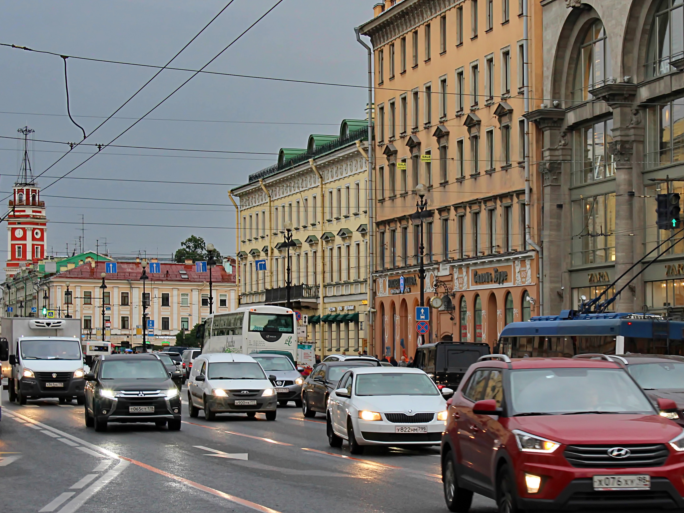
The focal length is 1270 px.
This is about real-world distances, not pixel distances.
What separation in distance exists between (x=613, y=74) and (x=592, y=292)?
9.33m

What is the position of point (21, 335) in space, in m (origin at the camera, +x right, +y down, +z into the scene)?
(-12.82, 3.17, 50.90)

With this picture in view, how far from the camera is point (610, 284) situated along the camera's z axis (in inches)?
1927

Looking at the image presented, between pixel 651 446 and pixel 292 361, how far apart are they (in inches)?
1312

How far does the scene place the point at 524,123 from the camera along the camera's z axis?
58.7 metres

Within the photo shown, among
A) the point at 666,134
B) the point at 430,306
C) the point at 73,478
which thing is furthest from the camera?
the point at 430,306

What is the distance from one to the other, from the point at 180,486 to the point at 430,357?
85.5 feet

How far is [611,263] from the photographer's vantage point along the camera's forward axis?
52517mm

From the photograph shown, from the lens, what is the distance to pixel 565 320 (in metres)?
37.0

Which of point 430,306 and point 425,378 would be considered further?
point 430,306

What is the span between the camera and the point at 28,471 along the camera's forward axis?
61.0 feet

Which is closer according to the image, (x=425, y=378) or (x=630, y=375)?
(x=630, y=375)

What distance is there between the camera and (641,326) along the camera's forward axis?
3389 centimetres

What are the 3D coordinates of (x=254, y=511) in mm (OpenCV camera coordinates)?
(-929, 2694, 13364)

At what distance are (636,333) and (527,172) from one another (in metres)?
25.2

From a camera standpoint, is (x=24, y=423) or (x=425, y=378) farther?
(x=24, y=423)

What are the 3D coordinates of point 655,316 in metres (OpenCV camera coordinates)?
(8.69, 1.67, 34.91)

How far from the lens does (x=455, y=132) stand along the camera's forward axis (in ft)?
219

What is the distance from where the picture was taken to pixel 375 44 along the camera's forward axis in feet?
260

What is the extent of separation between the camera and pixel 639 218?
50.5 meters

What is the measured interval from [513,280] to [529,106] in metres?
8.24

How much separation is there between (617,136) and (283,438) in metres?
29.4

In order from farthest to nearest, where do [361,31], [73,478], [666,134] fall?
1. [361,31]
2. [666,134]
3. [73,478]
